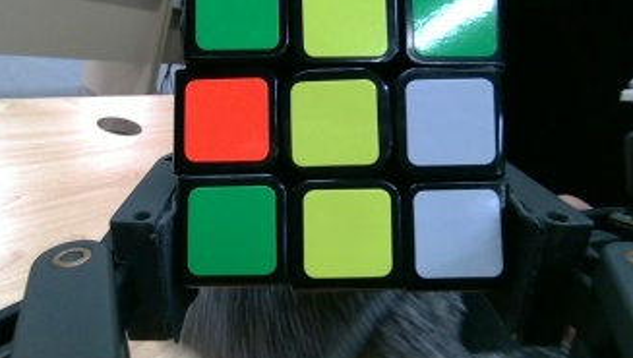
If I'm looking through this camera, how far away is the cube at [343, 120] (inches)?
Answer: 3.2
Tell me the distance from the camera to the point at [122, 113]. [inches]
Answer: 19.4
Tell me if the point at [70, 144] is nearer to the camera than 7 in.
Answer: no
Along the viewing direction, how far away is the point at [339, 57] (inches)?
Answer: 3.2
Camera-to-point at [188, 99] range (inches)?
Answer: 3.2
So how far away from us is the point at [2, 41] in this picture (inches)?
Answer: 51.1
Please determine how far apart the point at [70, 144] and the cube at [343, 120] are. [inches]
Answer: 15.4
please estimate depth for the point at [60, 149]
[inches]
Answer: 14.7
